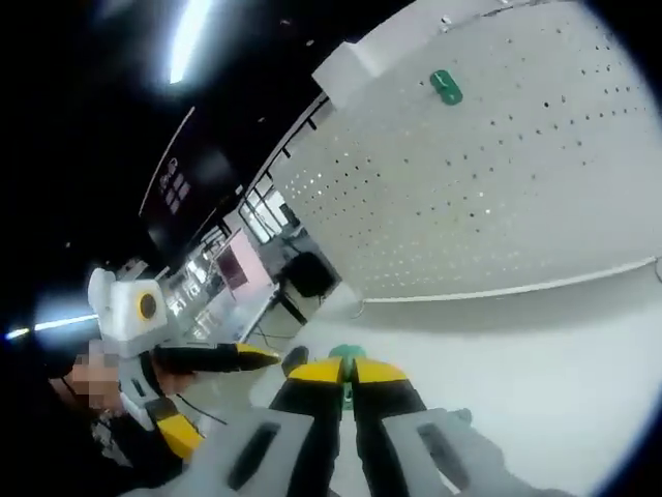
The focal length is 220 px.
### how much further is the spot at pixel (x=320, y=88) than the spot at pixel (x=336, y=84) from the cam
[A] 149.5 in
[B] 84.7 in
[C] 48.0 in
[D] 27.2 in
D

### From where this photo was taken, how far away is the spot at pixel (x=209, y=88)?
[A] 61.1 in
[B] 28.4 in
A

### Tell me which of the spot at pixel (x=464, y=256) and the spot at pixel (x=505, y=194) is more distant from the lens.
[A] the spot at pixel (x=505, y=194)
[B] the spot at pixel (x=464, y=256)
B

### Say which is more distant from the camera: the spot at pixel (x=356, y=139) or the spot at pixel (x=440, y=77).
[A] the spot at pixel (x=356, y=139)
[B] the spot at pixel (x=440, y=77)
A

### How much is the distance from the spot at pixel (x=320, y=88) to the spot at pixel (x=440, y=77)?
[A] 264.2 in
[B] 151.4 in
B

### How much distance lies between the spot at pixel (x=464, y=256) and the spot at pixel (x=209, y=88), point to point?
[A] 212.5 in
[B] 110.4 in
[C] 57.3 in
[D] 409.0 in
B

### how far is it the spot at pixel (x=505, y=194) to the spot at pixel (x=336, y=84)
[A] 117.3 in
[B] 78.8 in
A

